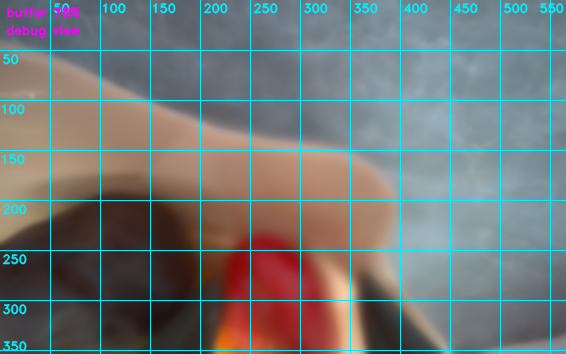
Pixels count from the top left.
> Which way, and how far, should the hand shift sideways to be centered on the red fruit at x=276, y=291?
My estimate is 4 mm to the left.
